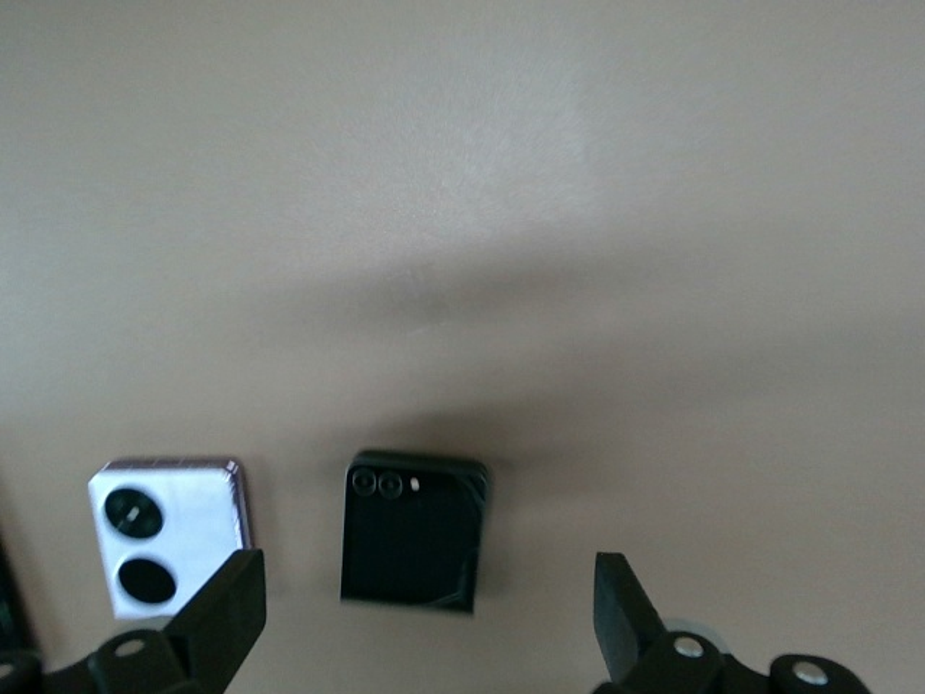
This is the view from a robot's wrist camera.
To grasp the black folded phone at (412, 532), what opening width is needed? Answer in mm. 70 mm
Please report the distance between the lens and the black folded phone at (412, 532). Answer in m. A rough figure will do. 0.28 m
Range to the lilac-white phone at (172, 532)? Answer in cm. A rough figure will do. 29 cm
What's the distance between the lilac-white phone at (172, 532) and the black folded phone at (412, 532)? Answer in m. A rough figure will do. 0.13 m
